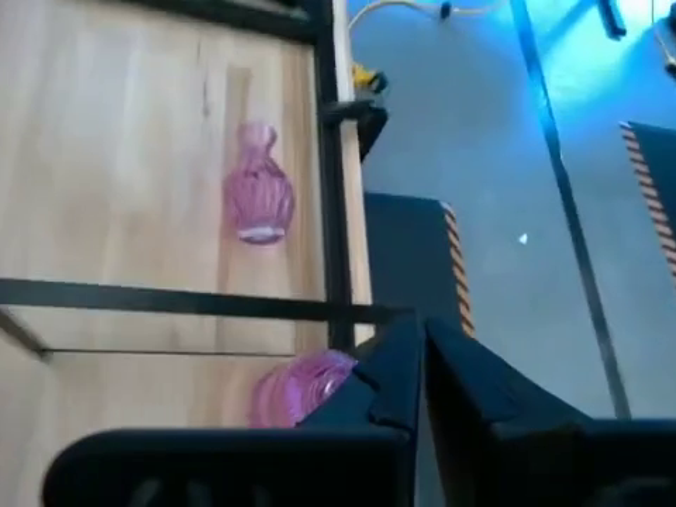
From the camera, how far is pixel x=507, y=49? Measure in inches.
82.3 inches
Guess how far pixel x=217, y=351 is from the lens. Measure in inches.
14.9 inches
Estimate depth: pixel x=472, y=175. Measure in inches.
67.4 inches
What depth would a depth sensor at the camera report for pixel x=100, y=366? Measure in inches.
12.3 inches
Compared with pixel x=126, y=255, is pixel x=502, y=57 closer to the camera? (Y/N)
N
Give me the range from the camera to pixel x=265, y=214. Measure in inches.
15.3 inches
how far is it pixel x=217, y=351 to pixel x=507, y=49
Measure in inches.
86.5 inches
